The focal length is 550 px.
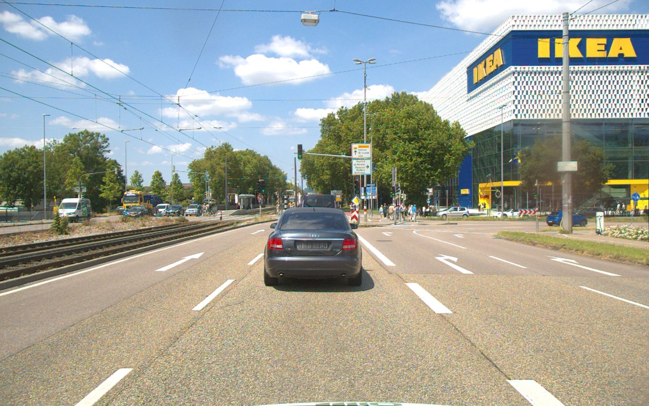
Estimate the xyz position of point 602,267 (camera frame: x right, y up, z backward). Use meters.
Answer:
(6.89, -1.64, -13.80)

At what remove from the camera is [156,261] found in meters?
14.4

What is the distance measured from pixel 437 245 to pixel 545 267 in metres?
7.16

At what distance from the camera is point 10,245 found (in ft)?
73.1

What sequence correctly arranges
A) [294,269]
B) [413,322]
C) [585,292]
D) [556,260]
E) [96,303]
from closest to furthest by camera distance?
[413,322] → [96,303] → [294,269] → [585,292] → [556,260]

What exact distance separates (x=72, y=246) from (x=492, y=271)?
1698 centimetres

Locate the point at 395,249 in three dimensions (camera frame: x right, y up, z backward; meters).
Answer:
(2.22, -1.61, -18.51)

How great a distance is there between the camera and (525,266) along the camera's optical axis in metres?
13.7

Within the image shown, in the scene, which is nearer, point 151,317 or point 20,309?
point 151,317

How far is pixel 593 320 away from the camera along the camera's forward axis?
732cm

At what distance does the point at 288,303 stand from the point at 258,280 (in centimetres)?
256

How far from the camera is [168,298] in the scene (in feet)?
28.3

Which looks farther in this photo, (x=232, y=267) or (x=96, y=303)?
(x=232, y=267)

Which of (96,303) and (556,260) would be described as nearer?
(96,303)

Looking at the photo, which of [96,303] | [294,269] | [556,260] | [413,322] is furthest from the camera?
[556,260]

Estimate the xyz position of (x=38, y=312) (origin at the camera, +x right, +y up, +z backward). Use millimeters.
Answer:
(-4034, -1489, -7542)

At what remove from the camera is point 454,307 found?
26.8 ft

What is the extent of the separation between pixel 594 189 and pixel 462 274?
76545 millimetres

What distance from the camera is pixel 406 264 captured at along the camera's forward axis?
14092 mm

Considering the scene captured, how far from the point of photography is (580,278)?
11797mm

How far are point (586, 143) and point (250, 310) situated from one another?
79577 millimetres

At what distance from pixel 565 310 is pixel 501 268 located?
5.28 metres

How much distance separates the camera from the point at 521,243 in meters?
22.5
